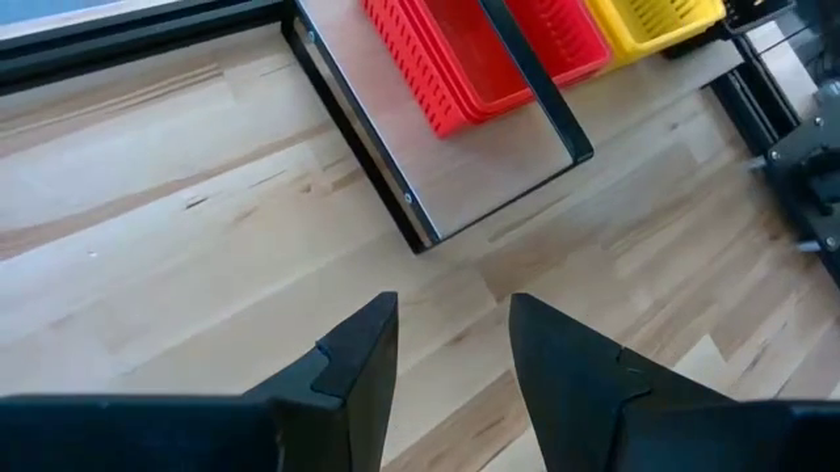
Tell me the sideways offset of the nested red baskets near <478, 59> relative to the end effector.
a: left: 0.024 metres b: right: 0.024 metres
b
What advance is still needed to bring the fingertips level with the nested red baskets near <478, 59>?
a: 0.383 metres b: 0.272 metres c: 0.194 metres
c
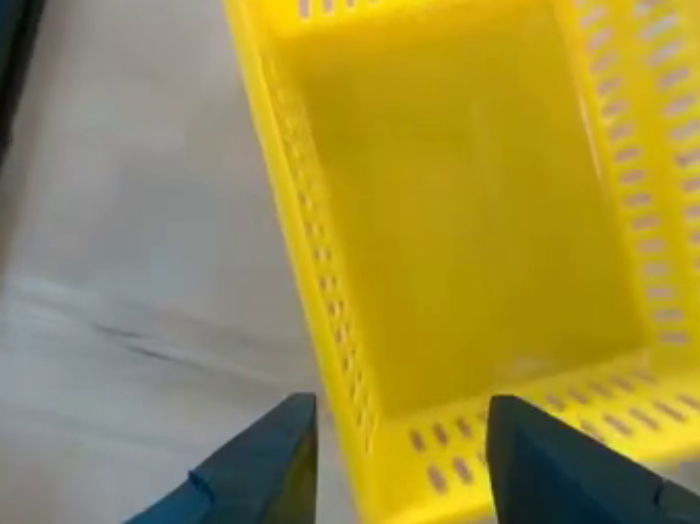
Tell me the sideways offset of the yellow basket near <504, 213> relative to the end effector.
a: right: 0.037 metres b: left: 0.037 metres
a
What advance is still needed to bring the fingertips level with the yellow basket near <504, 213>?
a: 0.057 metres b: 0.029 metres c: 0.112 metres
c
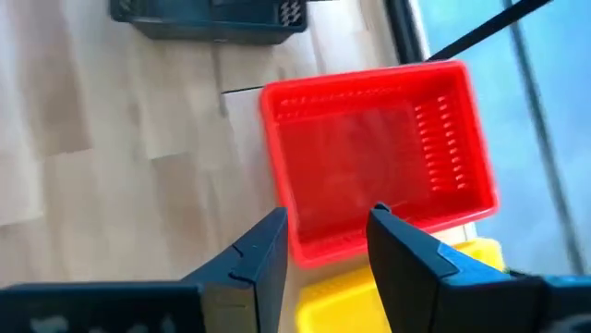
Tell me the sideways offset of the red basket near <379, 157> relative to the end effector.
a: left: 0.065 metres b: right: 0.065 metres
b
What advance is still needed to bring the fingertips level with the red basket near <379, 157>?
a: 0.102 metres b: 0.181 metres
b
